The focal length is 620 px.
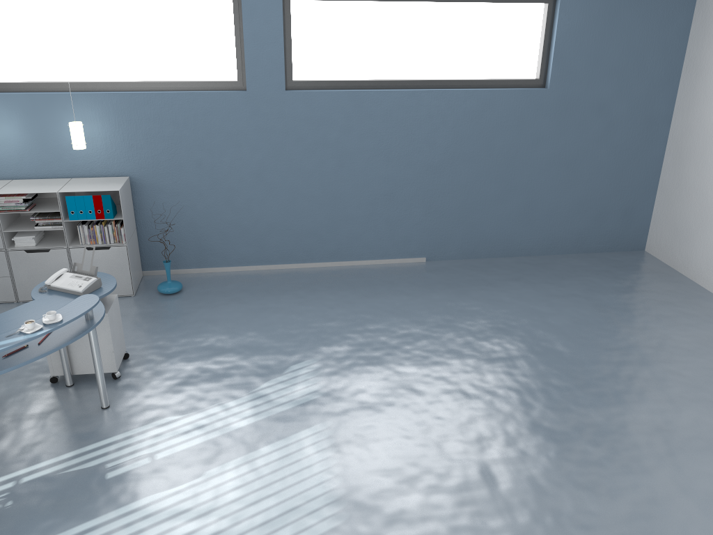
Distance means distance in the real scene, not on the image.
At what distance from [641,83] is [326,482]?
5723mm

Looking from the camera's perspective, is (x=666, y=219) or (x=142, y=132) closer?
(x=142, y=132)

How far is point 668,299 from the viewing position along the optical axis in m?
6.54

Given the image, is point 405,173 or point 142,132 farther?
point 405,173

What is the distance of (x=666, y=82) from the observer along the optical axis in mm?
7028

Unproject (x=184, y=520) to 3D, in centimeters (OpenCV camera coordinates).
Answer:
(-102, 150, 367)

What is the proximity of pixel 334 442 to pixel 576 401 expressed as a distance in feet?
6.36

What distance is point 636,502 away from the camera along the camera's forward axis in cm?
384

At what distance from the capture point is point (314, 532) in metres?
3.60

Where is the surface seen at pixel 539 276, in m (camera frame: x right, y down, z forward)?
(2.09, 0.11, 7.05)

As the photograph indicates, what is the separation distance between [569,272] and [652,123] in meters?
1.99

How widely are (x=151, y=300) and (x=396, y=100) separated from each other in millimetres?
3337

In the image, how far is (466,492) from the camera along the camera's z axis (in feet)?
12.8

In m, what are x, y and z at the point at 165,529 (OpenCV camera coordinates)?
(-1.12, 1.53, 3.60)

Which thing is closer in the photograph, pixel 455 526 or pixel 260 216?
pixel 455 526

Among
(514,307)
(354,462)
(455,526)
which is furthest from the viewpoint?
(514,307)

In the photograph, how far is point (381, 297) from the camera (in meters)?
6.51

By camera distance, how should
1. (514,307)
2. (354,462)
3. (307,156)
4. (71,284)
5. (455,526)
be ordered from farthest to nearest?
1. (307,156)
2. (514,307)
3. (71,284)
4. (354,462)
5. (455,526)

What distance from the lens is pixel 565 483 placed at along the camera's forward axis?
13.1 ft

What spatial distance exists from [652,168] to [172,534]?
6.61 m

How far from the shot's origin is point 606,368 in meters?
5.27

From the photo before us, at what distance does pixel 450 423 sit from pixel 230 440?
5.23 ft

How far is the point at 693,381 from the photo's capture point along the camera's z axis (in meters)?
5.10
